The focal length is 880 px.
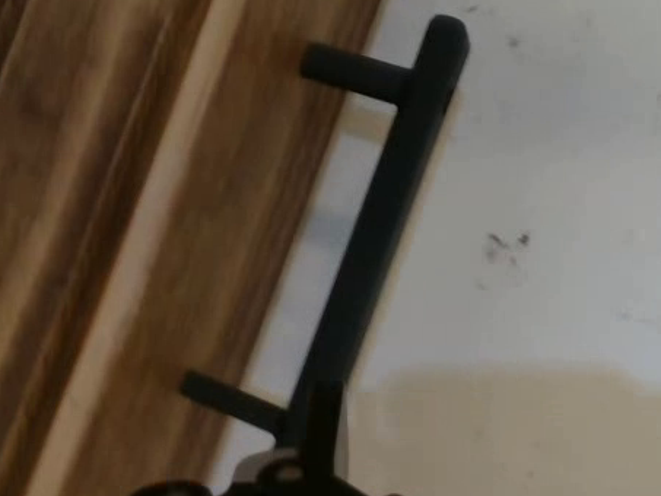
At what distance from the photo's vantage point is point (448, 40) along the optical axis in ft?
1.00

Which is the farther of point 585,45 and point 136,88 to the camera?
point 585,45

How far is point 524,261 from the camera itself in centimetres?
35.6

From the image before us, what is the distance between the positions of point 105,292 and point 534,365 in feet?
0.56

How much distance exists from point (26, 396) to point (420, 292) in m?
0.17

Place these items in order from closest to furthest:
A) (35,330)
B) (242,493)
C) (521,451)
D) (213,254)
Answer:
(242,493) < (35,330) < (213,254) < (521,451)

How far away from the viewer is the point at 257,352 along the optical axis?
38.2 centimetres

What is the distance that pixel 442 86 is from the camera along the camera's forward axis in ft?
1.00

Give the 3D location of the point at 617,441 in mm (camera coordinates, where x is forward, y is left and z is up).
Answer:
(334, -110, -74)

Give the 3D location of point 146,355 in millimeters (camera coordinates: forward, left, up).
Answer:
(291, 60, -35)

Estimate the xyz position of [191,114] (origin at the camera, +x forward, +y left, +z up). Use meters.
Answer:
(0.275, 0.042, 0.041)

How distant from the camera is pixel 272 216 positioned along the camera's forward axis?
1.133 ft

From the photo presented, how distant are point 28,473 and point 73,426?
18 mm

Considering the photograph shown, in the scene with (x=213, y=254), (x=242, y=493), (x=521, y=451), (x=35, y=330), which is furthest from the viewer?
(x=521, y=451)

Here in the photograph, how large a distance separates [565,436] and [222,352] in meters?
0.14

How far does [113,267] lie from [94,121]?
4.4 cm

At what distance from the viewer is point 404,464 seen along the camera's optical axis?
35.9 centimetres

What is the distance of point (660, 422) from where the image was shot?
330 millimetres

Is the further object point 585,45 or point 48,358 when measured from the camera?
point 585,45

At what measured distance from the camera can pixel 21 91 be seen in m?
0.27

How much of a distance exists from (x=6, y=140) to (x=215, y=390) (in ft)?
0.36

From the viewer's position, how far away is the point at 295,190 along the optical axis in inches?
14.10

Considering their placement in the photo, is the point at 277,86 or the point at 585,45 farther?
the point at 585,45
